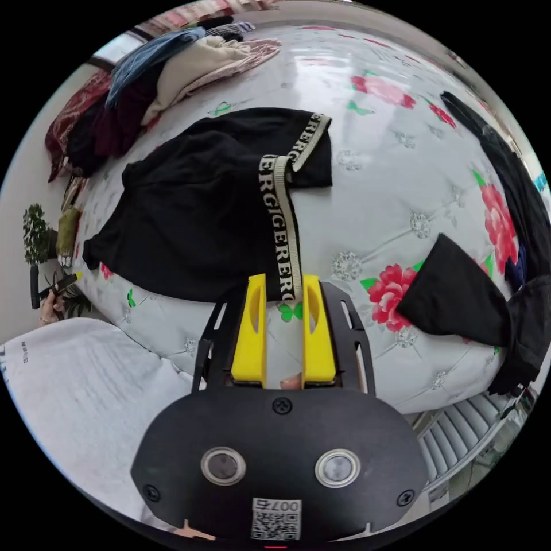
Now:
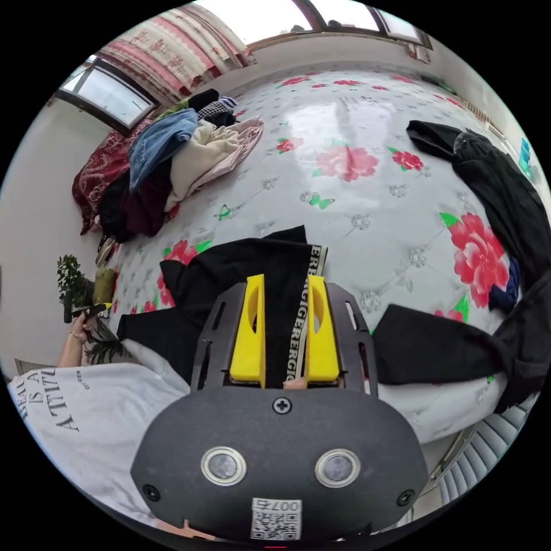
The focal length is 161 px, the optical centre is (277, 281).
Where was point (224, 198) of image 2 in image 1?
[224, 96]
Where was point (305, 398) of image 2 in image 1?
on the gripper
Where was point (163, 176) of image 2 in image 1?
[150, 82]
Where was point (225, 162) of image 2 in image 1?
[233, 64]
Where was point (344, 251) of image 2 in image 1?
[387, 160]
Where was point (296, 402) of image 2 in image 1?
on the gripper
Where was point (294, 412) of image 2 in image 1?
on the gripper
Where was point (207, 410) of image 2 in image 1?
on the gripper
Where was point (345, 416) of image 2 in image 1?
on the gripper
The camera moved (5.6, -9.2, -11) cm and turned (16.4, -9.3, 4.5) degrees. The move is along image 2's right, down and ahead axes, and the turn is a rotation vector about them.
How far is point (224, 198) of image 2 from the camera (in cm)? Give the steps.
Same point in image 1: (224, 96)
Lens distortion: too large to triangulate
Estimated depth ≈ 47.1 cm
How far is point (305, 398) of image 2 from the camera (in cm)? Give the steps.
Same point in image 1: it moves with the camera, so can't triangulate
Estimated depth ≈ 4.7 cm
